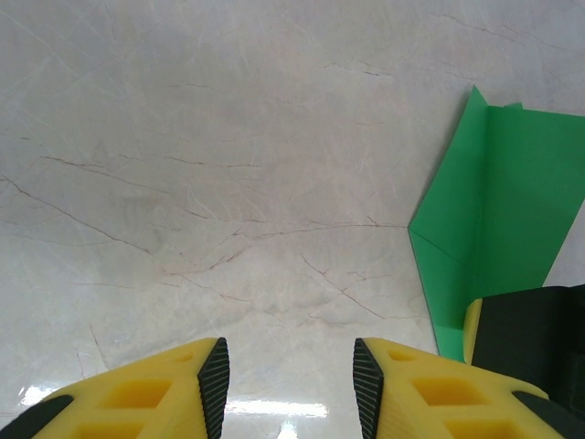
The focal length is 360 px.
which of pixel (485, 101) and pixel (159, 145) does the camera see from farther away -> Pixel (485, 101)
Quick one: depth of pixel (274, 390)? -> 0.176m
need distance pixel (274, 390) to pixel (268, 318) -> 0.037m
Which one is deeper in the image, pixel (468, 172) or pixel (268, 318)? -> Pixel (468, 172)
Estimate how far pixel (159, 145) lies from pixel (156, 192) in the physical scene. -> 0.020m
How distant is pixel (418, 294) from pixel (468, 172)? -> 0.079m
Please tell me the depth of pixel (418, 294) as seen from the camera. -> 0.203m
